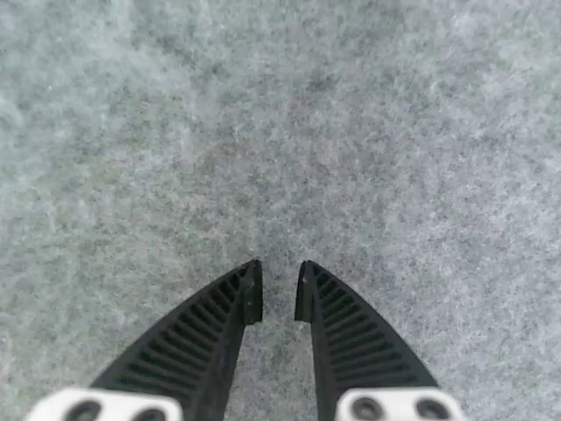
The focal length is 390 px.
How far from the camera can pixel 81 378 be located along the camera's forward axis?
135 mm

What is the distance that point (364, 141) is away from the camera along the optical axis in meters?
0.14

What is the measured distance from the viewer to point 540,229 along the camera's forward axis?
0.485 ft

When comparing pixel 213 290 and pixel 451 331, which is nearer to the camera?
pixel 213 290

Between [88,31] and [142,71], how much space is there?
2.1 centimetres

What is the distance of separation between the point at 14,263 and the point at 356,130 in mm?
124

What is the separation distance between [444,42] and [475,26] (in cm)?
1.3

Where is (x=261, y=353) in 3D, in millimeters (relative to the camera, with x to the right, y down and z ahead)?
(-10, 51, 140)

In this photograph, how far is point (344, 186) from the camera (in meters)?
0.14

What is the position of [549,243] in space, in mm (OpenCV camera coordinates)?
(97, 12, 149)

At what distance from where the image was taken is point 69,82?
0.13m

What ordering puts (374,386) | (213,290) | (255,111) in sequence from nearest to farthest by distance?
(374,386) → (213,290) → (255,111)

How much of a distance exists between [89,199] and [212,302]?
0.06 m

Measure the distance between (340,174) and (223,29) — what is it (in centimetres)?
6.3

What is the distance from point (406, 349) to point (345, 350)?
0.01m

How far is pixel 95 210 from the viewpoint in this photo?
5.21 inches

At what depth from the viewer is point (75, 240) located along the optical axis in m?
0.13

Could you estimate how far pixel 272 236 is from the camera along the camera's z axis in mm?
139

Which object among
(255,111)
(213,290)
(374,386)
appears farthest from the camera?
(255,111)

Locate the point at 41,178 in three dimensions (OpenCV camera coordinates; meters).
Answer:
(-0.081, -0.011, 0.130)

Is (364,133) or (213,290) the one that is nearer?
(213,290)

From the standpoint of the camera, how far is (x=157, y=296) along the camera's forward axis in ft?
0.45
